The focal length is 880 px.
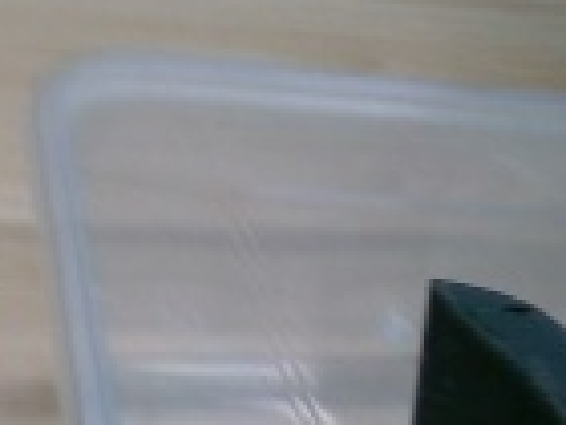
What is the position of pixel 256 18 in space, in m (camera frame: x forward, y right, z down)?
(0.322, -0.011, -0.068)

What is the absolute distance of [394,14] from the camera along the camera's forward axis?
356 mm

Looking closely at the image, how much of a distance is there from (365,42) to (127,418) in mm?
196

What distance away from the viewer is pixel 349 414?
0.20 m

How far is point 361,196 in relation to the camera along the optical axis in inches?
10.26

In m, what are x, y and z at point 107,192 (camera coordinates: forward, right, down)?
(0.226, -0.046, -0.005)

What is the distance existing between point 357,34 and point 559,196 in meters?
0.09

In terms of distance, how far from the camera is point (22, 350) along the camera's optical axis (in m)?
0.18

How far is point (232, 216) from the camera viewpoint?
235 millimetres

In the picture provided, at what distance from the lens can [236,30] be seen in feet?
1.02

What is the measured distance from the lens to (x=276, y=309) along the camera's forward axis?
214mm

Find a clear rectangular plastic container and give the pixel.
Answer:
[394,220]

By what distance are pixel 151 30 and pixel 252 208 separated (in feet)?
0.29

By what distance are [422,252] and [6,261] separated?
0.11m

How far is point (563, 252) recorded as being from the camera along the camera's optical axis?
0.27 metres
